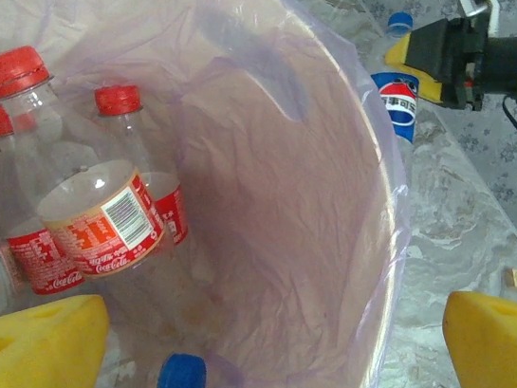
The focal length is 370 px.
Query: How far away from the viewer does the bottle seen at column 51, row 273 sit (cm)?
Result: 24.9 centimetres.
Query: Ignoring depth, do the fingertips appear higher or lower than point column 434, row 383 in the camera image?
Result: Higher.
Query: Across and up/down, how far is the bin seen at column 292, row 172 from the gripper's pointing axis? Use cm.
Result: 1.2 centimetres right, 3.0 centimetres down.
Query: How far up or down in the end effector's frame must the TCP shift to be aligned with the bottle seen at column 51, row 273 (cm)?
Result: 9.6 centimetres down.
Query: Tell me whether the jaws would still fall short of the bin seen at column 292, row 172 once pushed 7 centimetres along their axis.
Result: Yes.
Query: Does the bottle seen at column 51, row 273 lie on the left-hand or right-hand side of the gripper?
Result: Left.
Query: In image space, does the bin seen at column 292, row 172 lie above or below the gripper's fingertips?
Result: Above.
